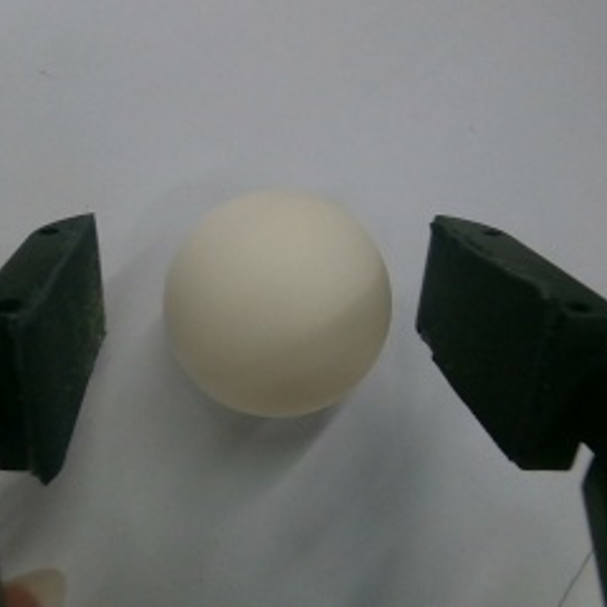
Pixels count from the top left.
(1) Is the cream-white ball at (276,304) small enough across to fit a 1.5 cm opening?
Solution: no
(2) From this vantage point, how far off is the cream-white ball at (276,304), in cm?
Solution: 8 cm
